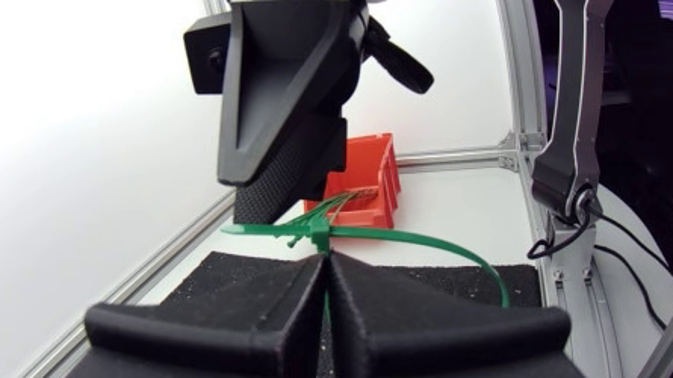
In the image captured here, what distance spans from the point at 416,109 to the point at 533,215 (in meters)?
0.386

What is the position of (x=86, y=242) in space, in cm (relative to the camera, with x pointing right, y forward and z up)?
(-47.0, 52.0, -11.1)

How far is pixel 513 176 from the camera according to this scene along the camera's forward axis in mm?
670

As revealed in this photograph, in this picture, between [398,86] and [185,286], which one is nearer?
[185,286]

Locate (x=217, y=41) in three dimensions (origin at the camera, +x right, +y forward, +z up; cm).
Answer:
(-6.6, 16.9, 8.1)

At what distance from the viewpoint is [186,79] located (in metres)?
0.762

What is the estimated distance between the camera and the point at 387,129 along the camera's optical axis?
826 millimetres

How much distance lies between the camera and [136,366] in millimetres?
36

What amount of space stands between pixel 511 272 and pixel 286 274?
437 millimetres

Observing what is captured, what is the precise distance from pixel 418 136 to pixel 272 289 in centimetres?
78.4

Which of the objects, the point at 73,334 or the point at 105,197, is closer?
the point at 73,334

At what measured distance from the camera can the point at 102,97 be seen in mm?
548

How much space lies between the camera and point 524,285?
0.394 meters

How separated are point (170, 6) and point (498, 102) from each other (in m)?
0.817

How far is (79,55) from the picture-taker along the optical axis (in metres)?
0.487

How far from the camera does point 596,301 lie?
11.51 inches

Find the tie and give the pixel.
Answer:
[416, 241]

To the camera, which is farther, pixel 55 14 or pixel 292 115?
pixel 55 14
